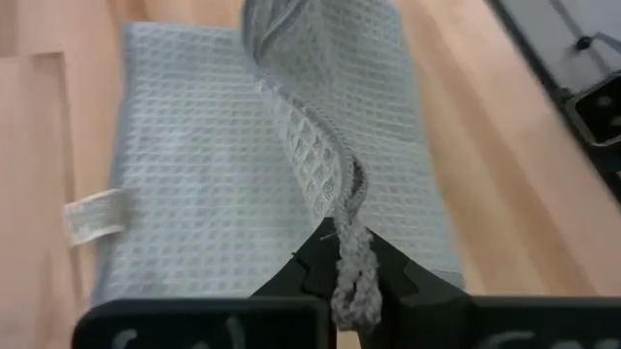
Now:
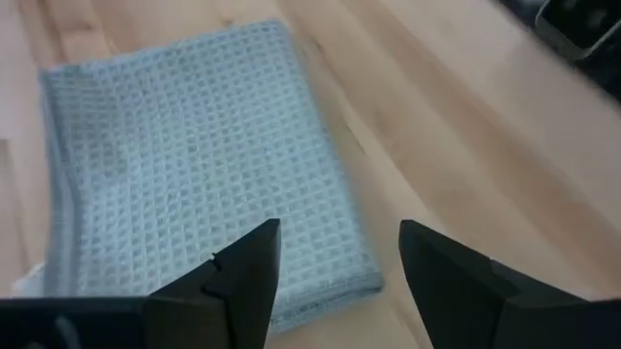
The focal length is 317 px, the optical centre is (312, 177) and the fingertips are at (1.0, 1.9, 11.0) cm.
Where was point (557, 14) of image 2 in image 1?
[585, 106]
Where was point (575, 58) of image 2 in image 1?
[590, 144]
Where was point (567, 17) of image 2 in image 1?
[595, 112]
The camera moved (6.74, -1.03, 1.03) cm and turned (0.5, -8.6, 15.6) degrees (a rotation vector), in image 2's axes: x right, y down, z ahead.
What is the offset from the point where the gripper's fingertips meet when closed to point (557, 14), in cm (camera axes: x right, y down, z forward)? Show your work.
Same point in image 1: (585, 106)
Lens distortion: small
Corrected for the turn = (585, 106) rotated by (-0.5, 8.6, -15.6) degrees = (644, 10)
Shift in x = 644 - 557 = 87 px
Pixels from centre = 644 - 312 = 332 px
Depth = (focal length · move right - pixels from centre · move ahead) / shift = (317 · 6.74 - 332 · 1.03) / 87 = (2136.58 - 341.96) / 87 = 1794.62 / 87 = 20.6 cm
Right of the camera ≈ 16.1 cm
Down from the camera ≈ -10.7 cm
From the fingertips = (right, down, depth) - fingertips = (16.1, -10.7, 20.6) - (1.0, 1.9, 11.0) = (15.1, -12.6, 9.6) cm
Would the fingertips close on that exact spot? no
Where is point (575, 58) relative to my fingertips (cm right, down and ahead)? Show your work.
Same point in image 1: (590, 144)
Lens distortion: small
Corrected for the turn = (590, 144) rotated by (-0.5, 8.6, -15.6) degrees = (663, 49)
Shift in x = 663 - 575 = 88 px
Pixels from centre = 663 - 312 = 351 px
Depth = (focal length · move right - pixels from centre · move ahead) / shift = (317 · 6.74 - 351 · 1.03) / 88 = (2136.58 - 361.53) / 88 = 1775.05 / 88 = 20.2 cm
Right of the camera ≈ 17.0 cm
Down from the camera ≈ -7.7 cm
From the fingertips = (right, down, depth) - fingertips = (17.0, -7.7, 20.2) - (1.0, 1.9, 11.0) = (16.0, -9.6, 9.2) cm
Would the fingertips close on that exact spot? no
